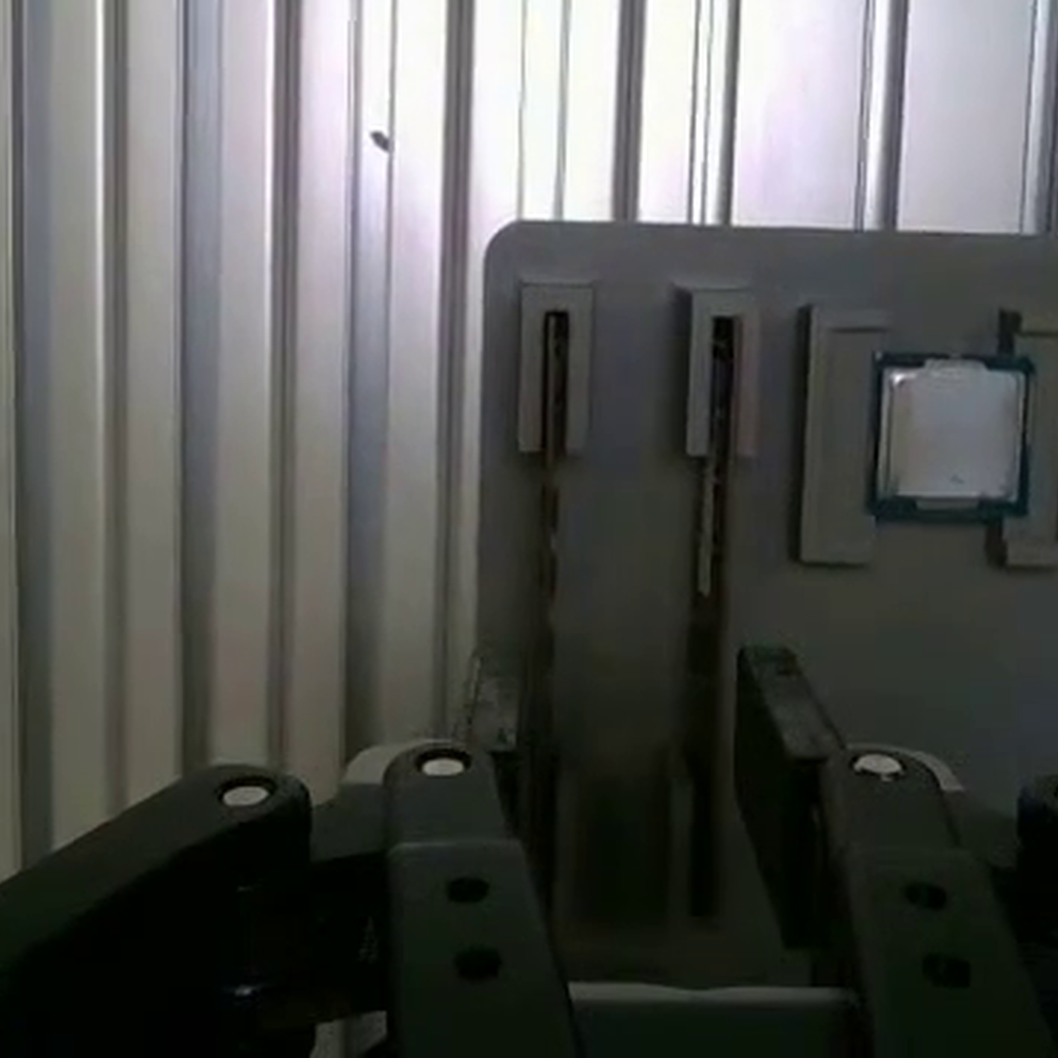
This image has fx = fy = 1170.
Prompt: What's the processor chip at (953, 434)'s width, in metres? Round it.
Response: Maybe 0.03 metres.

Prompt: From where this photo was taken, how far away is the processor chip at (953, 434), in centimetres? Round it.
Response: 26 centimetres, roughly.

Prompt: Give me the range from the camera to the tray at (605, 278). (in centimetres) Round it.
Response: Roughly 27 centimetres from the viewpoint.

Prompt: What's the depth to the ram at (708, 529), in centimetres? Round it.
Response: 26 centimetres from the camera.

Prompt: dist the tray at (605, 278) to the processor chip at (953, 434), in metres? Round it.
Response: Just about 0.09 metres.

